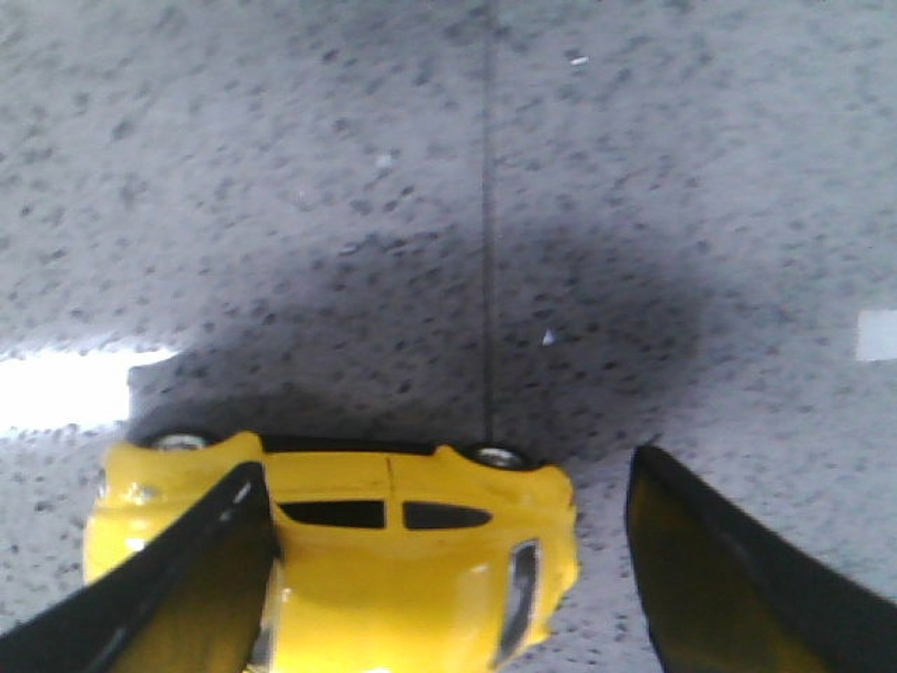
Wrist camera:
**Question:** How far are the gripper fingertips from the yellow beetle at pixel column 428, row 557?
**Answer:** 10 mm.

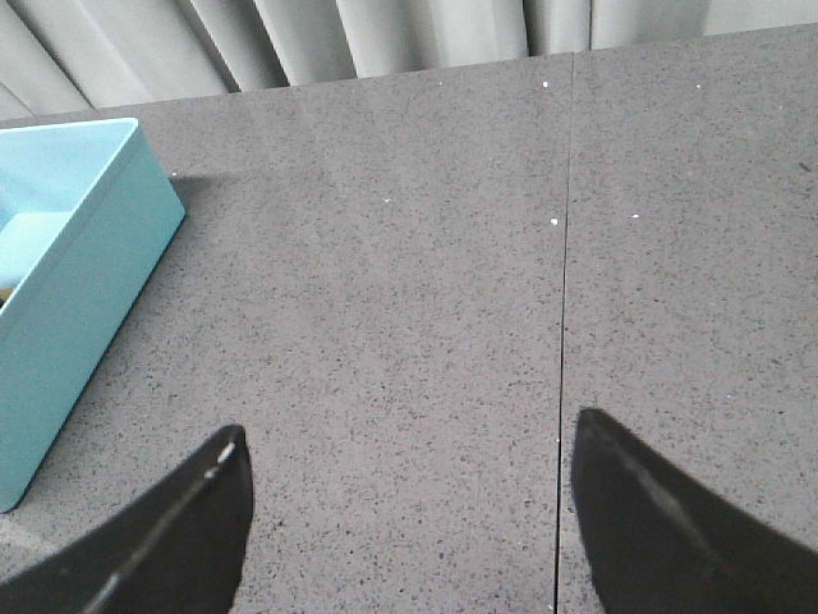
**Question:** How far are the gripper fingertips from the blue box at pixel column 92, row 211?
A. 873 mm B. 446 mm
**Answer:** B. 446 mm

